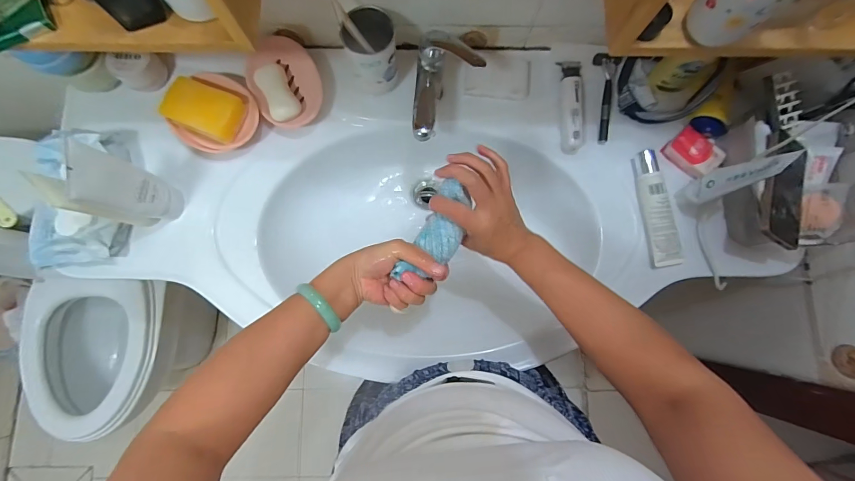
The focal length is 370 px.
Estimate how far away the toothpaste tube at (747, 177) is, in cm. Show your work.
Edges: (678, 198), (803, 150)
True size across the line of sight ≈ 18.8 cm
Size in the image = sqrt((803 - 678)^2 + (198 - 150)^2) = 134 px
Depth = focal length * true size / size in the image = 370 * 18.8 / 134 = 51.9 cm
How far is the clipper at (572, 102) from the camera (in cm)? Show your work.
Edges: (569, 61), (574, 153)
True size across the line of sight ≈ 15.1 cm
Size in the image = sqrt((574 - 569)^2 + (153 - 61)^2) = 92 px
Depth = focal length * true size / size in the image = 370 * 15.1 / 92 = 60.7 cm
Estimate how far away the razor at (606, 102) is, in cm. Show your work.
Edges: (613, 56), (598, 143)
True size across the line of sight ≈ 14.3 cm
Size in the image = sqrt((613 - 598)^2 + (143 - 56)^2) = 88 px
Depth = focal length * true size / size in the image = 370 * 14.3 / 88 = 60.1 cm
